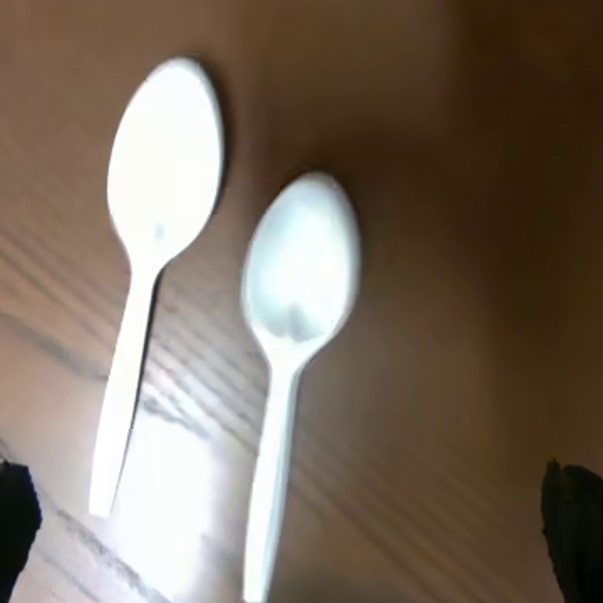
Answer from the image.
Q1. From the end effector's own viewpoint, up or down to point at the loose spoons at [159, 185]?
A1. Go up.

Q2. Is the loose spoons at [159, 185] to your left, gripper-wise? (Y/N)
A2. Y

Q3. Please estimate how far the loose spoons at [159, 185] lies ahead of the gripper tips along its pointing axis. Round it.
A3. 12 centimeters more.

